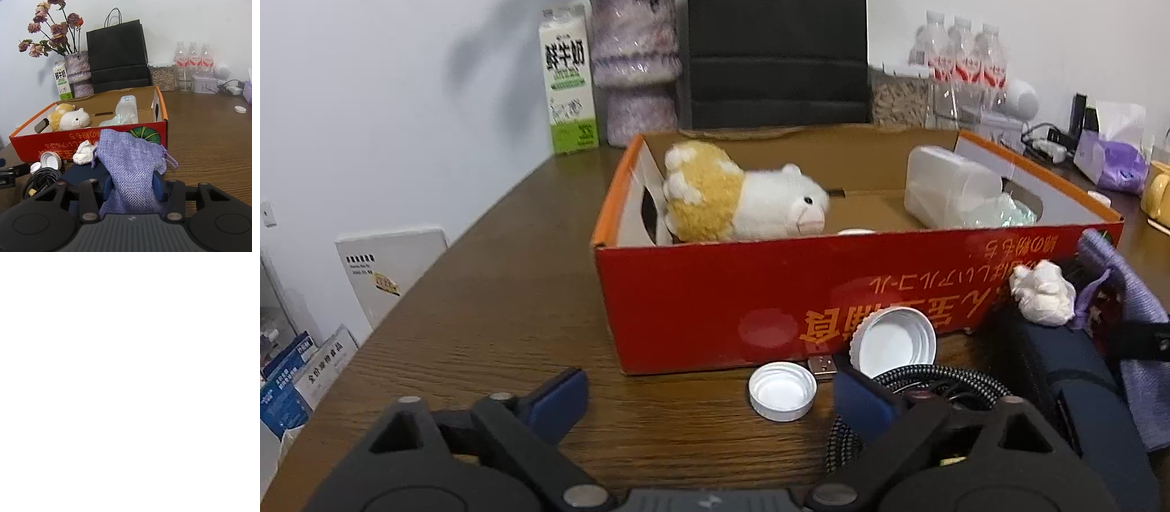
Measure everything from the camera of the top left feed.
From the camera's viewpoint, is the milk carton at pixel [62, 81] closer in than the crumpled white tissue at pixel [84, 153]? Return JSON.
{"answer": false}

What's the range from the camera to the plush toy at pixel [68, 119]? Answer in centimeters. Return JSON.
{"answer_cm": 35.3}

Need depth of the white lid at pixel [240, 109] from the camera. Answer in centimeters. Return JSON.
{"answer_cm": 33.6}

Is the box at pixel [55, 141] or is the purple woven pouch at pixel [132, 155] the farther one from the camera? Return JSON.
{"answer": "box"}

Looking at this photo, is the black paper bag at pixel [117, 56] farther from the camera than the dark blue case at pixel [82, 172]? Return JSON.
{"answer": true}

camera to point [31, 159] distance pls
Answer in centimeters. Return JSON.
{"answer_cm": 26.6}

